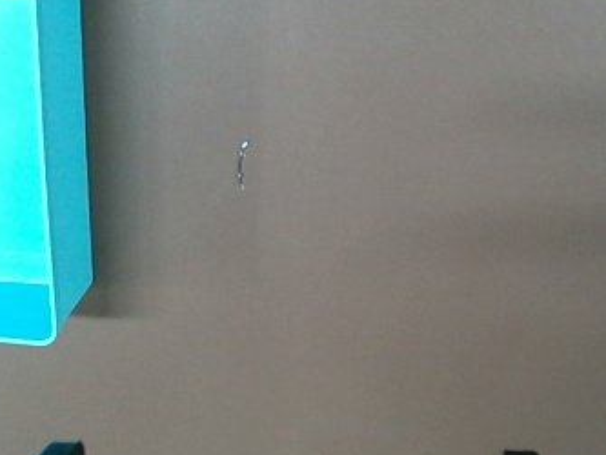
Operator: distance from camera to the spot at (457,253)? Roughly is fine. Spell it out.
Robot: sixty-two centimetres
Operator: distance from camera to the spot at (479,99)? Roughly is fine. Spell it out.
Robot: fifty-eight centimetres
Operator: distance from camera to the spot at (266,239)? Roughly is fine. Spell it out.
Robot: sixty-four centimetres
